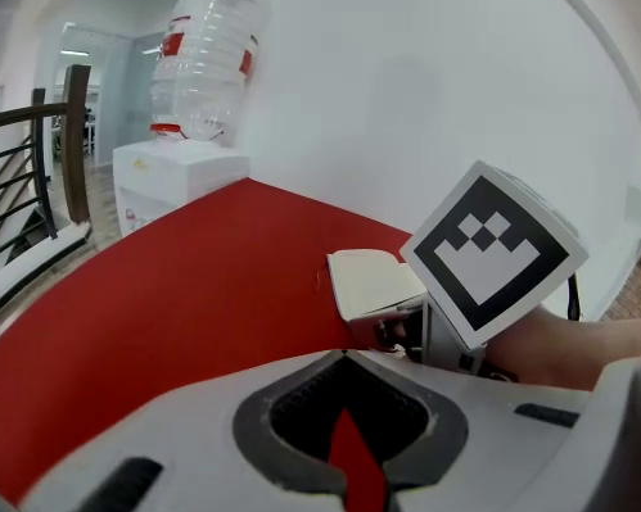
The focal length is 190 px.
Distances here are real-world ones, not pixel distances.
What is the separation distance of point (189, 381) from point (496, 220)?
0.724 ft

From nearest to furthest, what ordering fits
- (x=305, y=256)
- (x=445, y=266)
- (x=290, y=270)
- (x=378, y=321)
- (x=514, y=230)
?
(x=514, y=230) < (x=445, y=266) < (x=378, y=321) < (x=290, y=270) < (x=305, y=256)

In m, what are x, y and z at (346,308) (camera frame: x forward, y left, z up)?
(0.241, -0.032, -0.068)

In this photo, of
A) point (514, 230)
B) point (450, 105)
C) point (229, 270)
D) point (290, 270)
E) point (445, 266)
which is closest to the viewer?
point (514, 230)

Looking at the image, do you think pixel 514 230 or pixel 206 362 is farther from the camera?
pixel 206 362

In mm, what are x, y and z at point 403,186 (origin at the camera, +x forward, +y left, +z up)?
(570, -266, 227)

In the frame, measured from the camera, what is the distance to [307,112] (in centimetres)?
50.5

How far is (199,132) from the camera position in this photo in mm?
423

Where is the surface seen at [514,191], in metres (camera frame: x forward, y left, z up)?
(0.054, -0.078, 0.027)

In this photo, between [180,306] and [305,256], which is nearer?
[180,306]

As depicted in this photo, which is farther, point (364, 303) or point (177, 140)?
point (177, 140)

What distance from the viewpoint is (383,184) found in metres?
0.577

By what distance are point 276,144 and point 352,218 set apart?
0.337m

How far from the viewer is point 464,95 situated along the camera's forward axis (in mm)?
397

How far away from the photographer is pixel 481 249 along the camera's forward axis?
0.066 metres

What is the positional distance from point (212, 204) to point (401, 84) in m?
0.607

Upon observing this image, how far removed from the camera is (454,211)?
0.078m

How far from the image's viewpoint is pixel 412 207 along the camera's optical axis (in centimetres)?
59.6

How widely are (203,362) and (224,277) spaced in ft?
0.364

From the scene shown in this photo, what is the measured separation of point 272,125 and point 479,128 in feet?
2.171

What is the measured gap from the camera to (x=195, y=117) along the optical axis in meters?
0.387

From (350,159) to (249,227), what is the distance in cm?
38.8

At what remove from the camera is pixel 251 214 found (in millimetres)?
400
